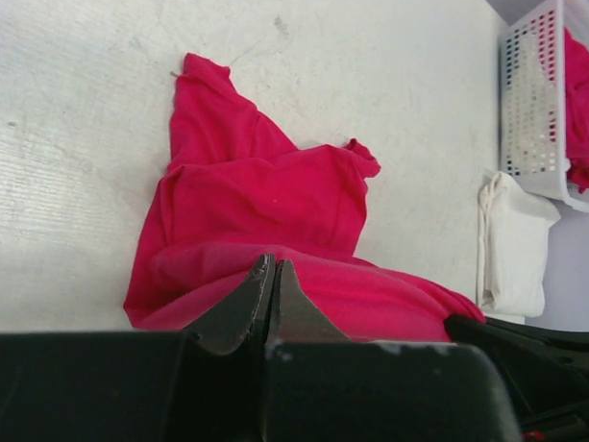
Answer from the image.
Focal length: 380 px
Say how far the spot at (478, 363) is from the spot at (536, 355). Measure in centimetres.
27.5
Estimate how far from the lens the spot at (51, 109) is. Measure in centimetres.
25.1
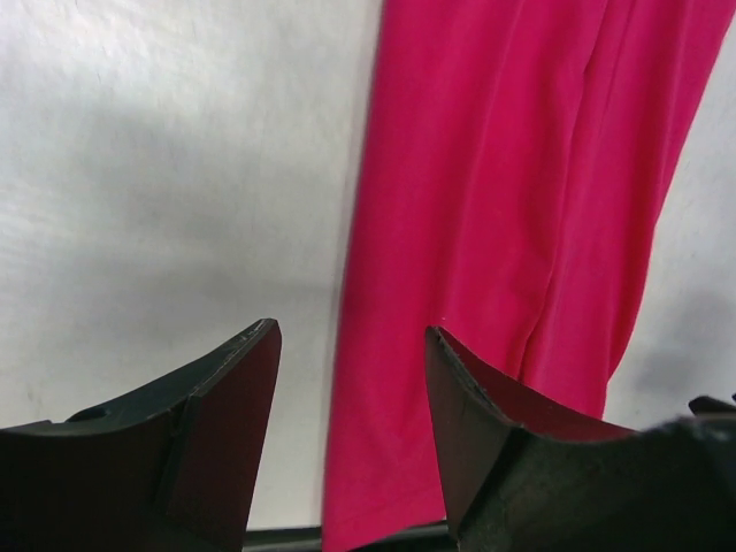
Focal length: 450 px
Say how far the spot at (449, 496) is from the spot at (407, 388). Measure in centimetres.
12.9
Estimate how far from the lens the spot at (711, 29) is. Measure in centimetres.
25.1
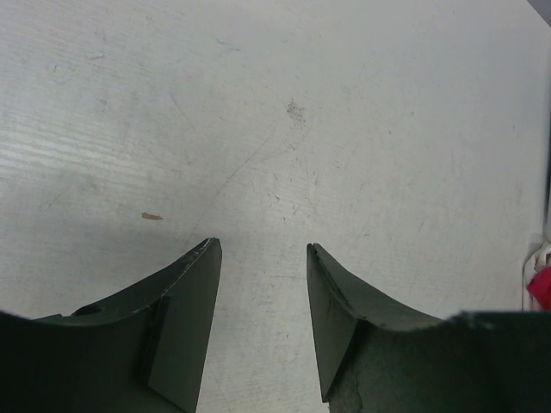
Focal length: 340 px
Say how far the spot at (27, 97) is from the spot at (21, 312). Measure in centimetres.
10.9
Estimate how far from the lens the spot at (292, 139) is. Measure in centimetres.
25.5
